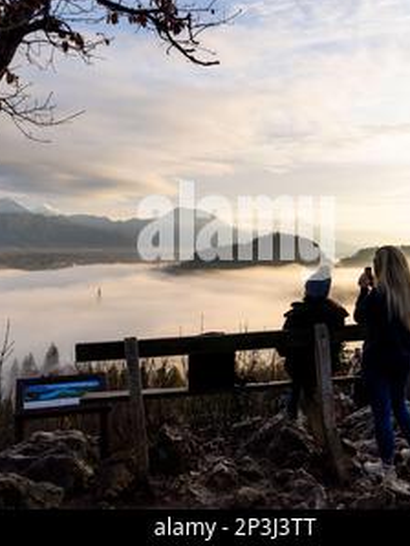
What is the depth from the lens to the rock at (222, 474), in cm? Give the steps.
Opposite edges: (222, 458), (222, 490)
Physical span across the view ≈ 27.8 cm
Apparent span = 490 - 458 = 32 px
Focal length ≈ 760 px
Distance = focal length * physical span / apparent span = 760 * 27.8 / 32 = 660.2 cm
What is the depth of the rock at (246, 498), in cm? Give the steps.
Opposite edges: (233, 498), (264, 498)
Physical span across the view ≈ 24.7 cm
Apparent span = 264 - 233 = 31 px
Distance = focal length * physical span / apparent span = 760 * 24.7 / 31 = 605.5 cm
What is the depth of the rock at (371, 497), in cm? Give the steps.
Opposite edges: (349, 505), (392, 503)
Physical span across the view ≈ 33.8 cm
Apparent span = sqrt((392 - 349)^2 + (505 - 503)^2) = 43 px
Distance = focal length * physical span / apparent span = 760 * 33.8 / 43 = 597.4 cm
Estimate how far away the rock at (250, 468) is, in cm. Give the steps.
Opposite edges: (236, 468), (262, 468)
Physical span across the view ≈ 23.1 cm
Apparent span = 262 - 236 = 26 px
Distance = focal length * physical span / apparent span = 760 * 23.1 / 26 = 675.2 cm
